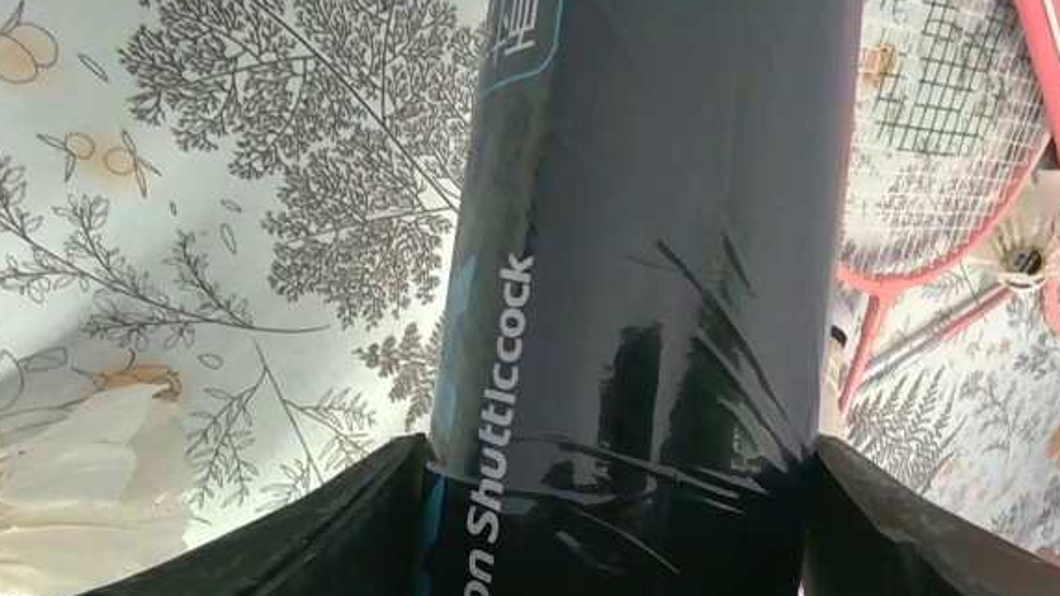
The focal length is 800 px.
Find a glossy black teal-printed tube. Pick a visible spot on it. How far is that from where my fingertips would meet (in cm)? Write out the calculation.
Where the fingertips would meet: pixel (619, 449), depth: about 14.9 cm
Glossy black teal-printed tube: pixel (624, 414), depth: about 10.8 cm
Forward = object depth - fingertip depth = 10.8 - 14.9 = -4.1 cm
Right of the fingertips: about 0.1 cm
Down from the fingertips: about -1.0 cm
Total distance = sqrt(forward^2 + right^2 + down^2) = sqrt((-4.1)^2 + 0.1^2 + (-1.0)^2) = 4.2 cm
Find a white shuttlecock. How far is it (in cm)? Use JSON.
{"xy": [45, 517], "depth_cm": 21.6}
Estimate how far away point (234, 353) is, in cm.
24.2
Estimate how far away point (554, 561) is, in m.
0.107
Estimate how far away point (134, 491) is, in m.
0.232
